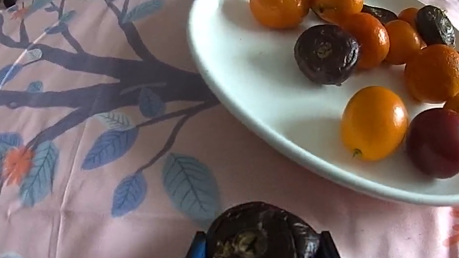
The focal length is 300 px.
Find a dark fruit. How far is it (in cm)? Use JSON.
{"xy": [262, 251], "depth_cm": 10.8}
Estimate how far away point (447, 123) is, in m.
0.138
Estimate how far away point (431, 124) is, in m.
0.142
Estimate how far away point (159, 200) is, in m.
0.138
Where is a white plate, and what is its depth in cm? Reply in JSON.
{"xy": [246, 62], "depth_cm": 18.6}
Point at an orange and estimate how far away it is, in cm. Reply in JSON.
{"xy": [374, 123], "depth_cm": 14.0}
